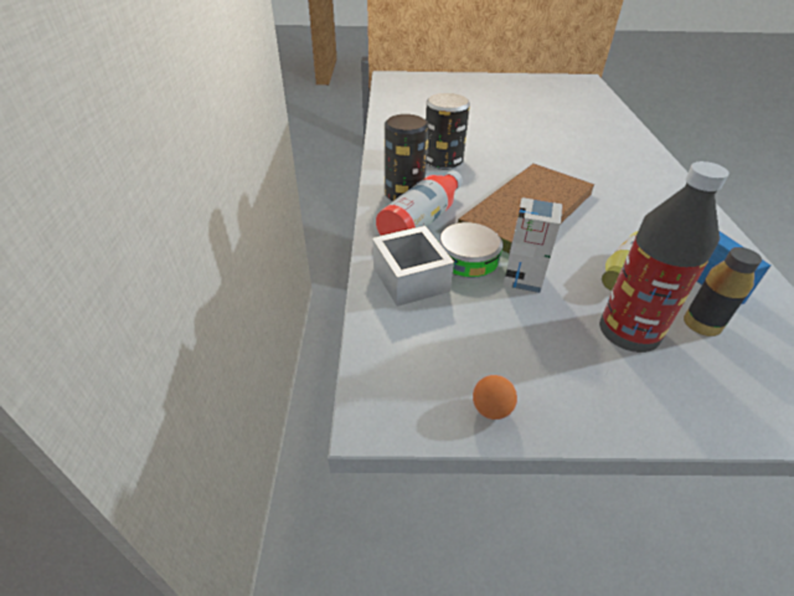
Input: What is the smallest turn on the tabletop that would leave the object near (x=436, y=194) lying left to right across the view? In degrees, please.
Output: approximately 55°
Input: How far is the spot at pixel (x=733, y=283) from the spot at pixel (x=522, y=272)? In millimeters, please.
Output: approximately 220 mm
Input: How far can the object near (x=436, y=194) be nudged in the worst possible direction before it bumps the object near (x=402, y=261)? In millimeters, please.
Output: approximately 13 mm
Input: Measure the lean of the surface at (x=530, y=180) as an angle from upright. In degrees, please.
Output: approximately 90°
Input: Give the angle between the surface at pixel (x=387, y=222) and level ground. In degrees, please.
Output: approximately 90°
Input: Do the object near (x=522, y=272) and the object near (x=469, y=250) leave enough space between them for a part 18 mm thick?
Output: no
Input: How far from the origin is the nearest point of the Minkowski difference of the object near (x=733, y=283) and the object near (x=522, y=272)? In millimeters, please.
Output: approximately 170 mm
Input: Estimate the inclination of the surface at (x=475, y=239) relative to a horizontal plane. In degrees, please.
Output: approximately 0°
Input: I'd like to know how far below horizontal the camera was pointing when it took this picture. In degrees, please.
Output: approximately 43°
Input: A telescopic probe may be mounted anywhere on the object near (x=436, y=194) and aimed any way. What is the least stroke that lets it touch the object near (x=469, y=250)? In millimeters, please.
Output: approximately 32 mm
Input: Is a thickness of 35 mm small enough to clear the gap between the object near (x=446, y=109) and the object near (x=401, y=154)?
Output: yes
